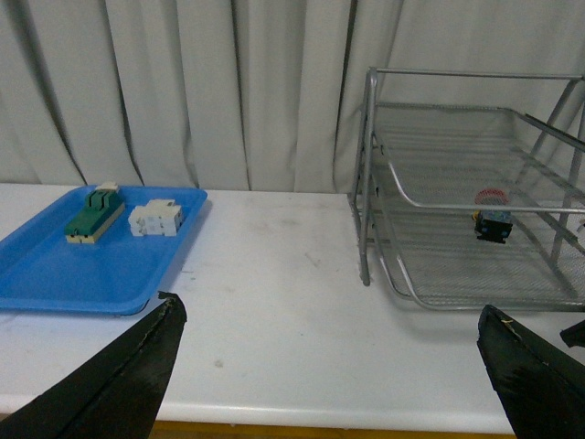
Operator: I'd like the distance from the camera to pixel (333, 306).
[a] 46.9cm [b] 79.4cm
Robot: a
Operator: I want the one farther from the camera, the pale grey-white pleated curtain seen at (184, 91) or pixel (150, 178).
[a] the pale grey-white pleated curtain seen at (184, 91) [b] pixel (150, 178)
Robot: b
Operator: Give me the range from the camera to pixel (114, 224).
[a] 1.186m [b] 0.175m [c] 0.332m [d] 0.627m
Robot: d
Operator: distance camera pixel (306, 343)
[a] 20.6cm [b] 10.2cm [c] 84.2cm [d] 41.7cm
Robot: d
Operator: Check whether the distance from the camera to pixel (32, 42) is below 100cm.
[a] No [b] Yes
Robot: b
